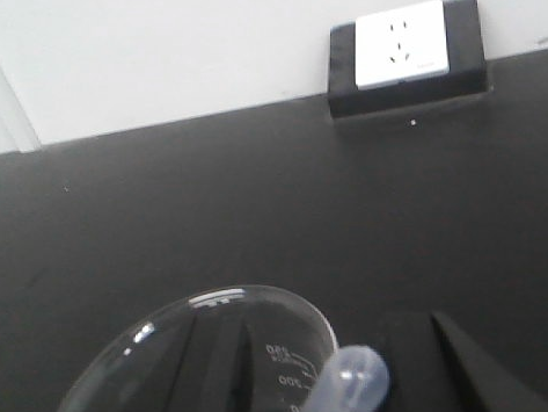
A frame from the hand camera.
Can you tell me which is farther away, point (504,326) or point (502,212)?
I'd go with point (502,212).
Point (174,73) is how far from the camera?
About 68.5 cm.
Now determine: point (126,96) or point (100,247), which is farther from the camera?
That's point (126,96).
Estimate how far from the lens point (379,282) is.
About 33.5 cm from the camera.
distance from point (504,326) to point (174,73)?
Roughly 51.6 cm in a straight line.
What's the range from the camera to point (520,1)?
Somewhere near 54.3 cm.
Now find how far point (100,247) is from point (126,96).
I get 29.3 cm.
